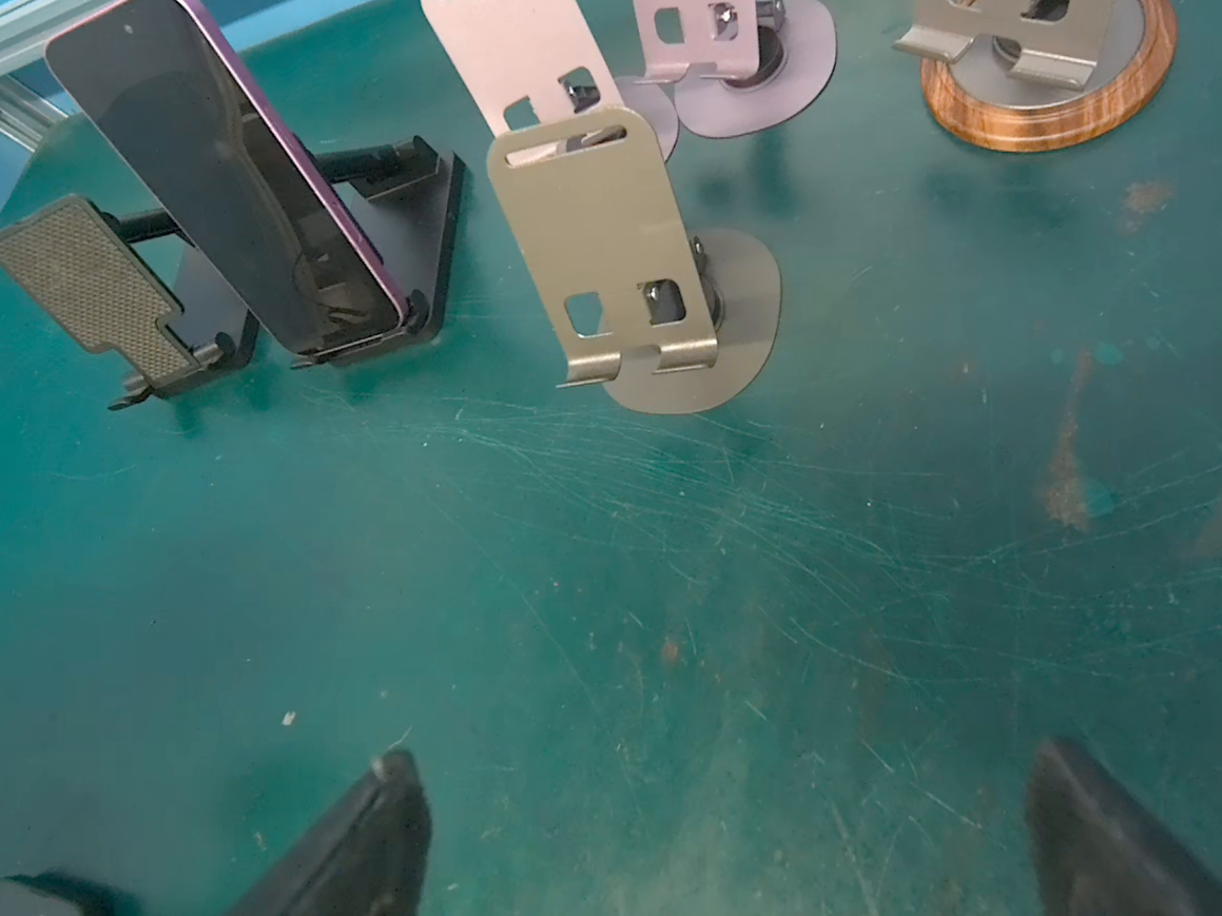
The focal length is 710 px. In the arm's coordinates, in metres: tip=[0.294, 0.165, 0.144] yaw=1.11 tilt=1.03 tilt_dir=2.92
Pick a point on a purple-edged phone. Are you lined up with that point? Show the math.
Purple-edged phone: at (161, 84)
Going straight down, the gripper lands at: (869, 800)
Gap right in the image ≈ -0.221 m
Gap up in the image ≈ 0.223 m
Image right, in the arm's axes = (cos(yaw), sin(yaw)) = (cos(1.11), sin(1.11)) = (0.445, 0.896)
Image up, in the arm's axes = (-sin(yaw), cos(yaw)) = (-0.896, 0.445)
Move = gap right × image right + gap up × image up = -0.221 × (0.445, 0.896) + 0.223 × (-0.896, 0.445) = (-0.298, -0.099) m
New position = tip + move = (0.294, 0.165) + (-0.298, -0.099) = (-0.004, 0.066) m
Length of the move = √((-0.298)² + (-0.099)²) = 0.314 m
Lined up (within 0.02 m)? 0.314 ≥ 0.02, so no
